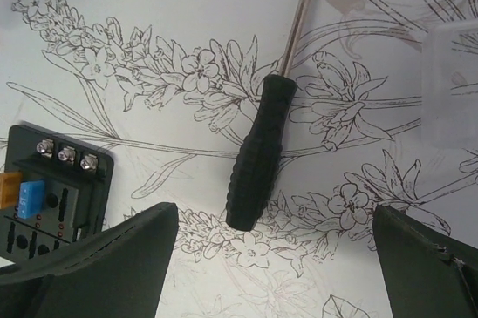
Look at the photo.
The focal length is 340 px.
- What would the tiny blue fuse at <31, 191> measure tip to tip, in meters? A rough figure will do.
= 0.02
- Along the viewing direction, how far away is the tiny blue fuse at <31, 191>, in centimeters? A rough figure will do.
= 17
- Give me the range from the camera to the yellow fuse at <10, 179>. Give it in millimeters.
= 180
